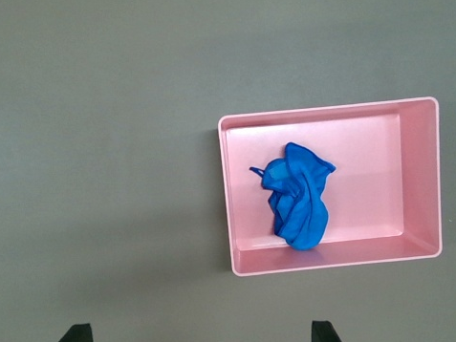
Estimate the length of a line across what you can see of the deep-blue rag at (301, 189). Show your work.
Physical size ≈ 16.4 cm
Opposite edges: (285, 148), (320, 239)
Apparent size = √((320 - 285)² + (239 - 148)²) = 97 px
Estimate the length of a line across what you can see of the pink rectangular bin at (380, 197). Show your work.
Physical size ≈ 33.5 cm
Opposite edges: (225, 196), (439, 177)
Apparent size = √((439 - 225)² + (196 - 177)²) = 215 px
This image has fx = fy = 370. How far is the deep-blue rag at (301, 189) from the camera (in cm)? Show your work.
Distance from the camera = focal length · physical size / apparent size = 370 · 16.4 / 97 = 62.6 cm
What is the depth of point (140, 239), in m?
0.658
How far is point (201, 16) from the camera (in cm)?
60.7
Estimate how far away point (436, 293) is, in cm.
66.7
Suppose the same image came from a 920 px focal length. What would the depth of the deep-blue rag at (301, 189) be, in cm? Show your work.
Distance from the camera = focal length · physical size / apparent size = 920 · 16.4 / 97 = 155.5 cm
